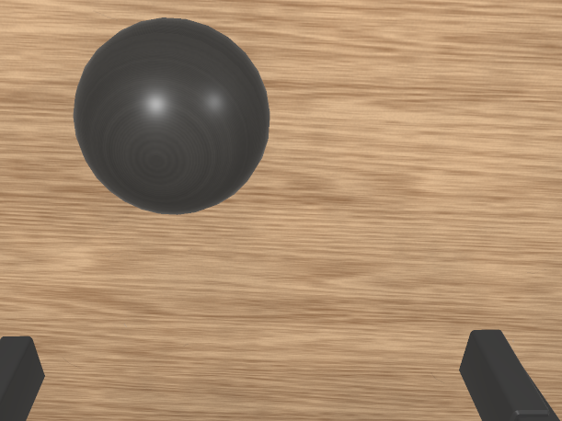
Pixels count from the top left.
Measured at the fingertips, my distance to the ball is 59 mm.
Measured at the fingertips, my distance to the spot at pixel (x=541, y=375) is 196 mm.
Measured at the fingertips, my distance to the spot at pixel (x=398, y=90) is 106 mm.
Measured at the fingertips, my distance to the spot at pixel (x=5, y=314) is 163 mm.
